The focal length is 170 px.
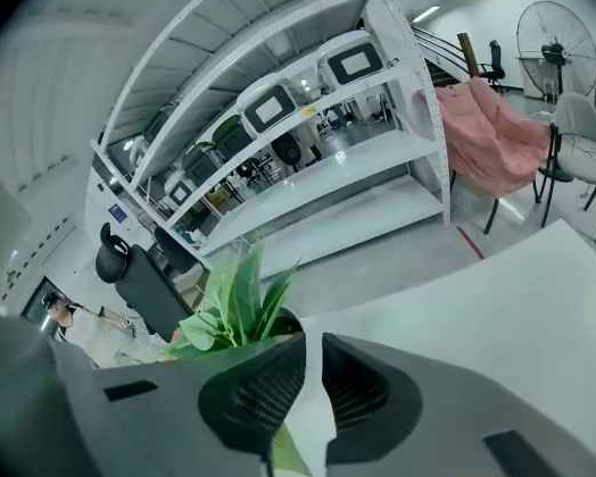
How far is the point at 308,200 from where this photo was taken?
1.010 metres

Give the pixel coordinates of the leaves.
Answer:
(236, 298)

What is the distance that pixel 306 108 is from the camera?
690 millimetres

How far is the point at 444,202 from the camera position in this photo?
2.925 feet

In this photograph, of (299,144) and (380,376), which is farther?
(299,144)

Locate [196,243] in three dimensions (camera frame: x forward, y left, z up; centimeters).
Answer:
(137.7, 87.6, -3.5)

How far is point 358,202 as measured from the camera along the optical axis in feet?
4.837

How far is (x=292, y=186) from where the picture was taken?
1267 mm

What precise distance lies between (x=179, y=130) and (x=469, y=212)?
2.088 m

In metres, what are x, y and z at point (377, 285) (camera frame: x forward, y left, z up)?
(1.016, -0.513, -0.306)

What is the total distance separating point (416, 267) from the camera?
933 millimetres

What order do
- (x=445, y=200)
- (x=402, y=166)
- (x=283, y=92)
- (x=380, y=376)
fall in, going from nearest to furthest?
(x=380, y=376) < (x=283, y=92) < (x=445, y=200) < (x=402, y=166)

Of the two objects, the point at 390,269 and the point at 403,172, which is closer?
the point at 390,269

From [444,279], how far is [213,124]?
175.5 cm

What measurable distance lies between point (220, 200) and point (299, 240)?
3805 millimetres

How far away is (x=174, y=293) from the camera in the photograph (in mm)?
519

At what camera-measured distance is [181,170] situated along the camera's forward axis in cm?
115.6

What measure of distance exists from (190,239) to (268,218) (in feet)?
2.592
